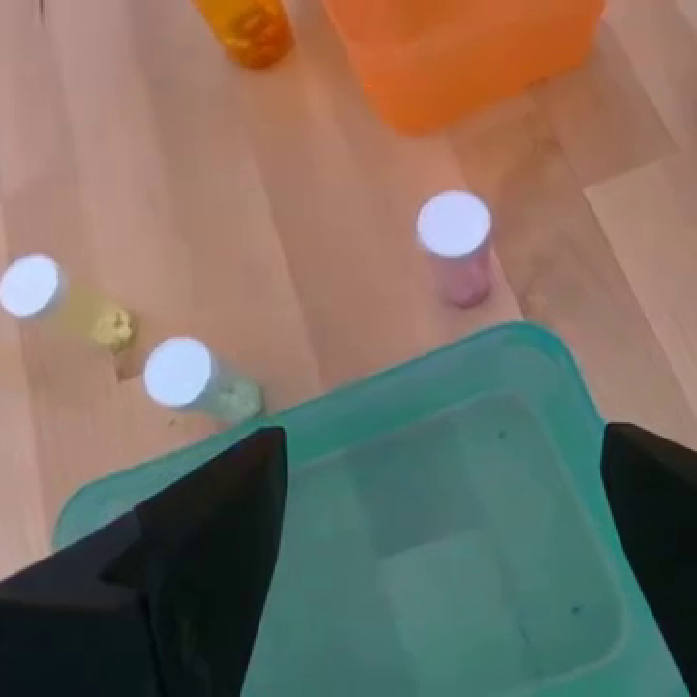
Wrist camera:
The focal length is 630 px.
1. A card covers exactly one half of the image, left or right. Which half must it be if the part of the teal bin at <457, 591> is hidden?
right
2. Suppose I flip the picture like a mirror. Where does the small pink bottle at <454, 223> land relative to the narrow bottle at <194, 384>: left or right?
left
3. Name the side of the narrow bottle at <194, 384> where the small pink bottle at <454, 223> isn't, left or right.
left
